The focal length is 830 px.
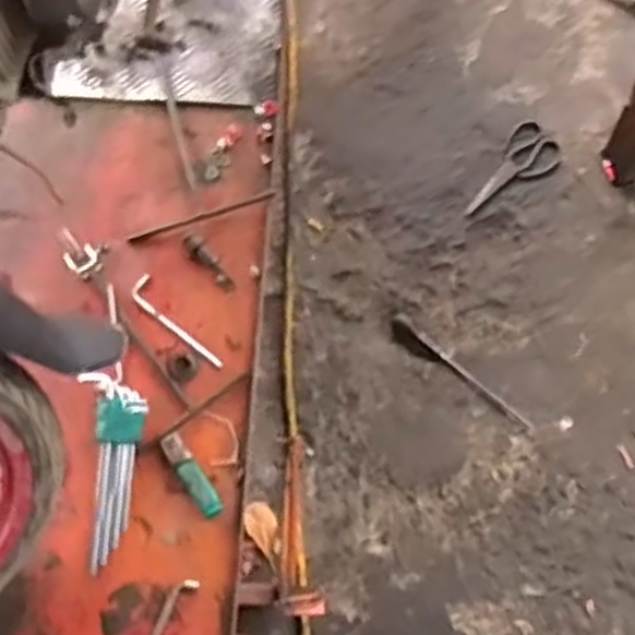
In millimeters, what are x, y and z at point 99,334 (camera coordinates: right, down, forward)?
(-204, 16, 803)

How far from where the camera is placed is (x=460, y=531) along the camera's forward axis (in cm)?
134.2

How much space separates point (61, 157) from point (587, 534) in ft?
3.218

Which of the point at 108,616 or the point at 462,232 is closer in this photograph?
the point at 108,616

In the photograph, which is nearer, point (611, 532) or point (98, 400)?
point (98, 400)

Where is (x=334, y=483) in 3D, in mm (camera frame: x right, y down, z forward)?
(30, 276, 1373)

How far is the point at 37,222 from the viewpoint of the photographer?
1.091 metres

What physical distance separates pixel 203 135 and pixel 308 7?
70.9 centimetres

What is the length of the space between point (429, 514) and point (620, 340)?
438 mm

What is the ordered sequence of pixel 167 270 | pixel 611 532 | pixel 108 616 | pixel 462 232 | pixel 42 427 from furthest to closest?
pixel 462 232 > pixel 611 532 > pixel 167 270 > pixel 108 616 > pixel 42 427

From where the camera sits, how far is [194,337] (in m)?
1.024

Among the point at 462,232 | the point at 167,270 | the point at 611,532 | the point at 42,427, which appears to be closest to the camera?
the point at 42,427

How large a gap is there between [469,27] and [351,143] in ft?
1.061

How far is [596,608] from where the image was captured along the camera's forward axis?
4.211ft

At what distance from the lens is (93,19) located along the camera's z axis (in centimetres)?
81.3

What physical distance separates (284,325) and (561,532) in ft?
1.906

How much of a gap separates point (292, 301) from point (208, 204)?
434 millimetres

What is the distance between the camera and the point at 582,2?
1551 millimetres

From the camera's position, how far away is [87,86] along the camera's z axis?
3.696ft

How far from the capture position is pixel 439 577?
132.3 cm

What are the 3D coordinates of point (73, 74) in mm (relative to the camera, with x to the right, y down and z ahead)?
(-321, -322, 1137)

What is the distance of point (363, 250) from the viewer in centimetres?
148.9

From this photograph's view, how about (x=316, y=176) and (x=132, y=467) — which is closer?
(x=132, y=467)
